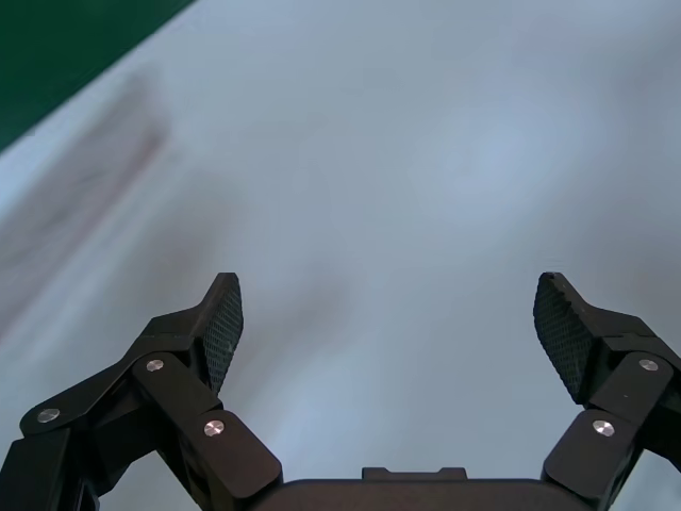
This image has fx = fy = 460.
**Question:** Say the depth of pixel (16, 303). A rough figure will do.
**Answer:** 26 cm

**Question:** what is distance between pixel (270, 101) and pixel (16, 303)
A rough figure will do.
**Answer:** 20 cm

**Question:** distance camera pixel (492, 72)
A rough figure will do.
**Answer:** 41 cm

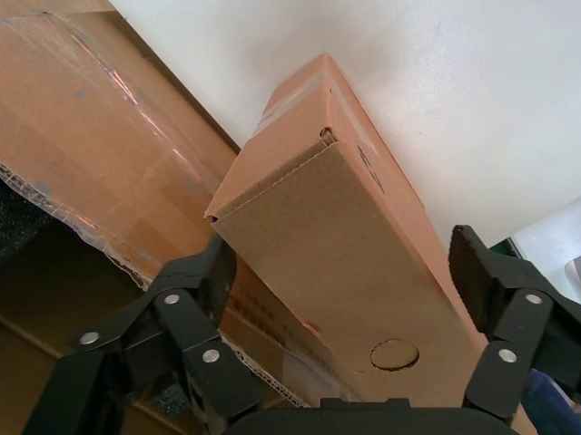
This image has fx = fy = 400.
**Question:** Say the depth of pixel (244, 111). A rough figure will do.
**Answer:** 33 cm

**Question:** what is distance between pixel (244, 111) and pixel (15, 207)
A rough figure will do.
**Answer:** 21 cm

**Question:** distance camera pixel (172, 171)
A rough figure will do.
**Answer:** 26 cm

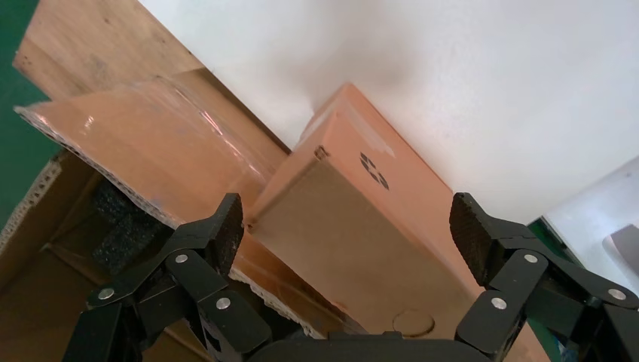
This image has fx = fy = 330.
**Question:** Say the depth of pixel (53, 265). A rough figure will do.
**Answer:** 39 cm

**Question:** what is distance between pixel (580, 18) and pixel (478, 186)
A rough figure will do.
**Answer:** 18 cm

**Question:** distance camera pixel (41, 292)
A rough figure will do.
**Answer:** 36 cm

